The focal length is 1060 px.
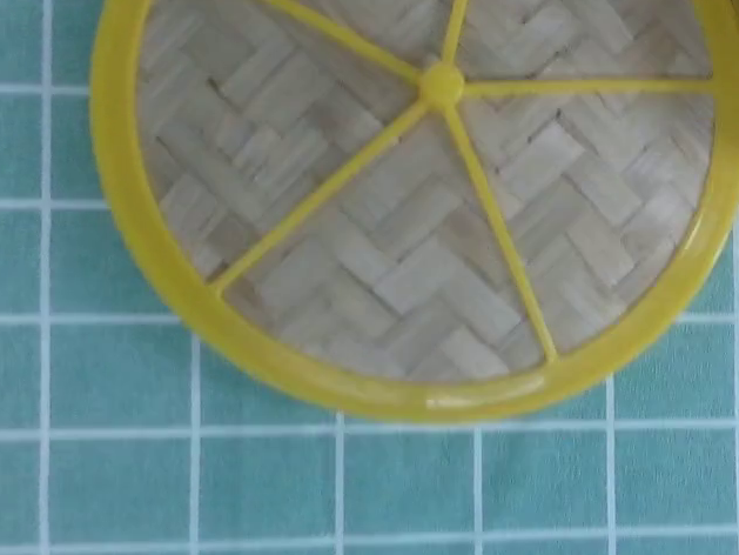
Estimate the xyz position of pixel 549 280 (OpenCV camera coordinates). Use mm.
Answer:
(59, 1, 343)

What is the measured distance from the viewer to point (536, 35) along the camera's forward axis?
0.34m

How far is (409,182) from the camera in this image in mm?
337

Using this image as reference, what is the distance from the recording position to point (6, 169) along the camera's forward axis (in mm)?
371

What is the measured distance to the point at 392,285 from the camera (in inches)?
13.47

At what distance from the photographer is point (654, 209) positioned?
34.6 cm

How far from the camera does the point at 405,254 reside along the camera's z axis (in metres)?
0.34

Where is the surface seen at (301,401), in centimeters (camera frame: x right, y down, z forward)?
(-2.3, 4.2, 36.7)

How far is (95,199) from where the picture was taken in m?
0.37

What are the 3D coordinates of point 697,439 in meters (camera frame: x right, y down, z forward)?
(0.116, 0.058, 0.365)

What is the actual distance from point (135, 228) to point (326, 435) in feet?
0.30

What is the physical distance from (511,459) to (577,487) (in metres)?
0.03

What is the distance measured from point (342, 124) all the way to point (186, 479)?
0.428 ft

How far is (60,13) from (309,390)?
0.15m

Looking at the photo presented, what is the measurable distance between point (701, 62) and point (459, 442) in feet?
0.51

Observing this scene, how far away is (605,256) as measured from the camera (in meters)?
0.34

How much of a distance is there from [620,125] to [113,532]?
215 mm

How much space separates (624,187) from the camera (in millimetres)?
343
